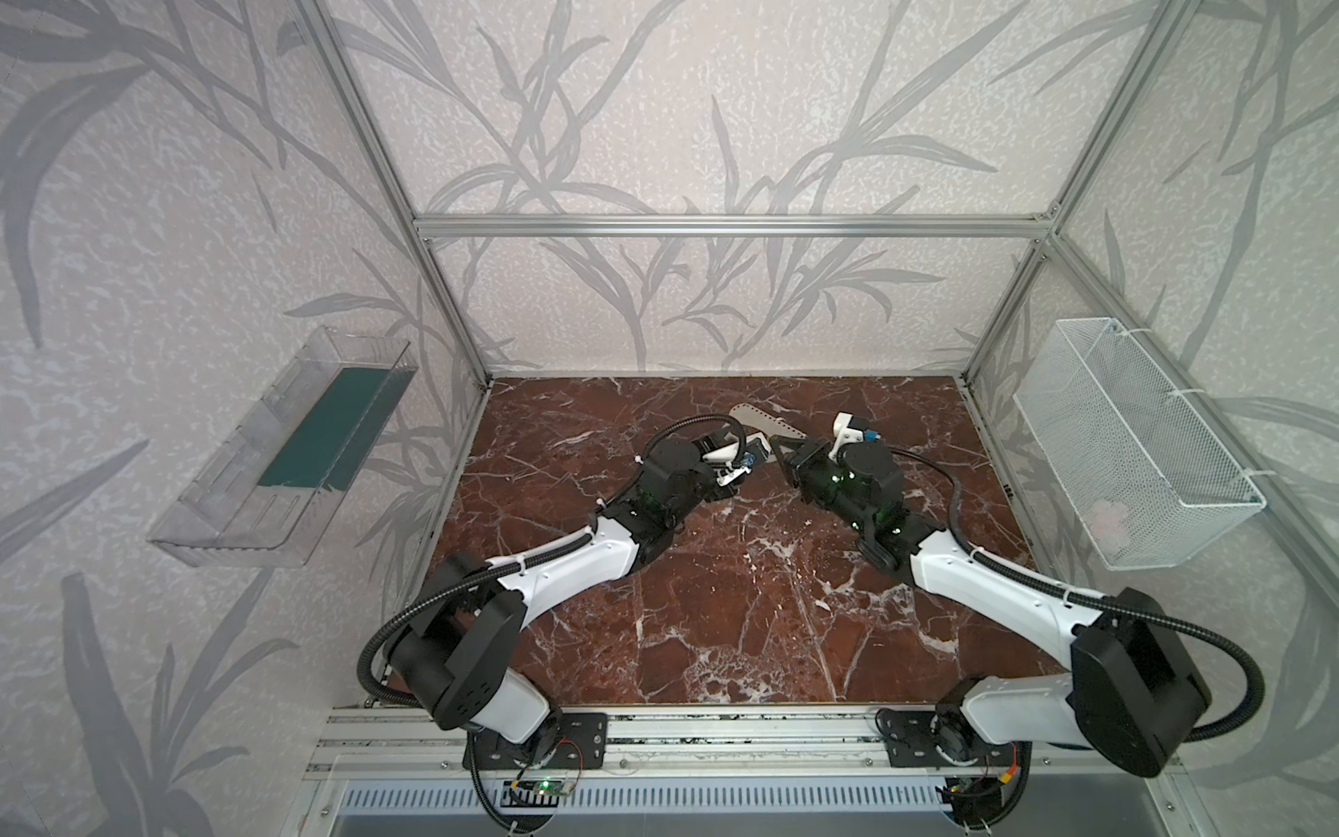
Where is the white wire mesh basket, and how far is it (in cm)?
(1166, 495), 61.6 cm
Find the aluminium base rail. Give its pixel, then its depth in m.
(672, 761), 0.745 m
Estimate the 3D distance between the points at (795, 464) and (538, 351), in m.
0.771
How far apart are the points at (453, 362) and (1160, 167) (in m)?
1.331
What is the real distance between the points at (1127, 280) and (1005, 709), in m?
0.701
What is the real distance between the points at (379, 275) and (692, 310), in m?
0.594
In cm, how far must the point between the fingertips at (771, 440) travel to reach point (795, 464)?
10.9
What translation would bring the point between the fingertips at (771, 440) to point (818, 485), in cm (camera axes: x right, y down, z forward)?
5.2, 5.9, -9.8
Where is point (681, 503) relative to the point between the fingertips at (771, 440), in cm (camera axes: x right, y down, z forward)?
-13.7, 8.0, -11.7
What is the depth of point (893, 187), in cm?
93.5
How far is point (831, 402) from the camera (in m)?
1.196
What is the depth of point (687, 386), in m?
1.220
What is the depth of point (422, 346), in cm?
103.5
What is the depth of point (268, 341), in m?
0.673
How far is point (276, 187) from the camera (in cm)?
68.5
